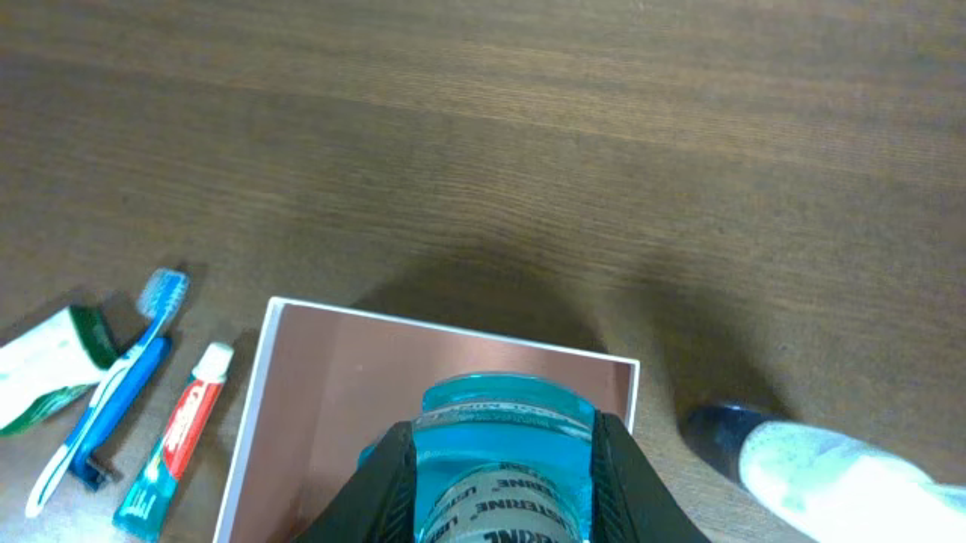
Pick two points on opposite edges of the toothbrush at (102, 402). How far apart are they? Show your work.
Actual size ≈ 18.5 cm
Edge pixels: (52, 494), (176, 272)
Apparent size = √((176 − 52)² + (494 − 272)²) = 254 px
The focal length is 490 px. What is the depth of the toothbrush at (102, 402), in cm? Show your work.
Depth = focal length × actual size / apparent size = 490 × 18.5 / 254 = 35.7 cm
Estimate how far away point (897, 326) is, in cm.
30.3
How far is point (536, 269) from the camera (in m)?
0.337
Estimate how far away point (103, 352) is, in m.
0.352
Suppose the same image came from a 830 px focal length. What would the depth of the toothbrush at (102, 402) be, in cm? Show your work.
Depth = focal length × actual size / apparent size = 830 × 18.5 / 254 = 60.5 cm
